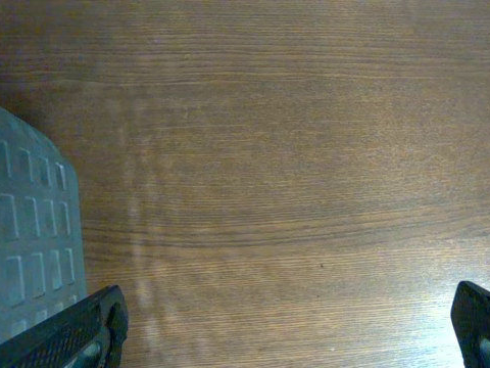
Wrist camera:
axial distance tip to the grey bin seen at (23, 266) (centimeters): 9.7
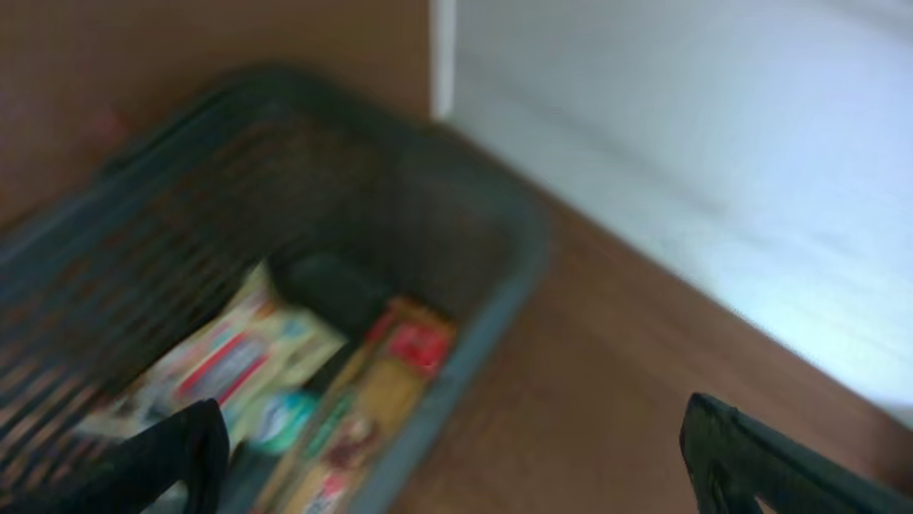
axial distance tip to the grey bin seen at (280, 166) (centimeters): 37.4
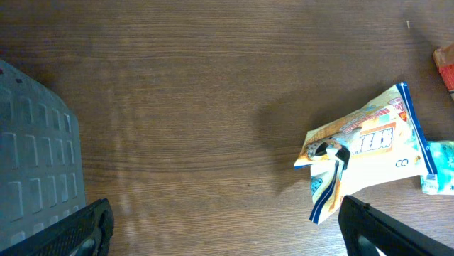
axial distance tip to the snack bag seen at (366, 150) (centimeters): 18.4
